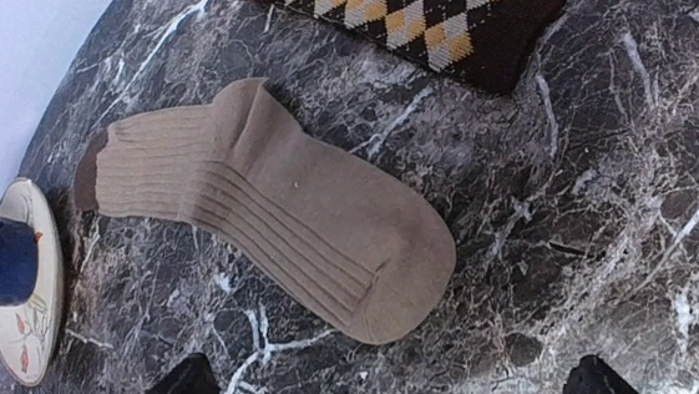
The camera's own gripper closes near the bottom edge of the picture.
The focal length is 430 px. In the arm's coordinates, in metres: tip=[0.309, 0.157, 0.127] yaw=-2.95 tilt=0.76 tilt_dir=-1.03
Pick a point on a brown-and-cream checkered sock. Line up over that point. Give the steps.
Brown-and-cream checkered sock: at (464, 11)
Spot straight below the gripper: (470, 321)
Gap right in the picture ≈ 0.003 m
Gap up in the picture ≈ 0.153 m
Picture right, in the arm's axes = (cos(yaw), sin(yaw)) = (cos(-2.95), sin(-2.95)) = (-0.982, -0.190)
Picture up, in the arm's axes = (-sin(yaw), cos(yaw)) = (0.190, -0.982)
Move = gap right * picture right + gap up * picture up = 0.003 * (-0.982, -0.190) + 0.153 * (0.190, -0.982) = (0.026, -0.151) m
Target = tip + move = (0.309, 0.157) + (0.026, -0.151) = (0.335, 0.006) m
Distance to move = sqrt(0.026^2 + (-0.151)^2) = 0.153 m
Already lined up (within 0.02 m)? 0.153 >= 0.02, so no
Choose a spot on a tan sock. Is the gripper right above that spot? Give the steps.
Tan sock: at (344, 236)
Spot straight below the gripper: (470, 321)
Gap right in the picture ≈ -0.063 m
Gap up in the picture ≈ 0.041 m
Picture right, in the arm's axes = (cos(yaw), sin(yaw)) = (cos(-2.95), sin(-2.95)) = (-0.982, -0.190)
Picture up, in the arm's axes = (-sin(yaw), cos(yaw)) = (0.190, -0.982)
Move = gap right * picture right + gap up * picture up = -0.063 * (-0.982, -0.190) + 0.041 * (0.190, -0.982) = (0.070, -0.028) m
Target = tip + move = (0.309, 0.157) + (0.070, -0.028) = (0.379, 0.129) m
Distance to move = sqrt(0.070^2 + (-0.028)^2) = 0.075 m
Lined up (within 0.02 m)? 0.075 >= 0.02, so no
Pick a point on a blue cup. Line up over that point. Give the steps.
Blue cup: at (18, 240)
Spot straight below the gripper: (470, 321)
Gap right in the picture ≈ -0.384 m
Gap up in the picture ≈ 0.041 m
Picture right, in the arm's axes = (cos(yaw), sin(yaw)) = (cos(-2.95), sin(-2.95)) = (-0.982, -0.190)
Picture up, in the arm's axes = (-sin(yaw), cos(yaw)) = (0.190, -0.982)
Move = gap right * picture right + gap up * picture up = -0.384 * (-0.982, -0.190) + 0.041 * (0.190, -0.982) = (0.385, 0.033) m
Target = tip + move = (0.309, 0.157) + (0.385, 0.033) = (0.694, 0.190) m
Distance to move = sqrt(0.385^2 + 0.033^2) = 0.386 m
Already lined up (within 0.02 m)? 0.386 >= 0.02, so no
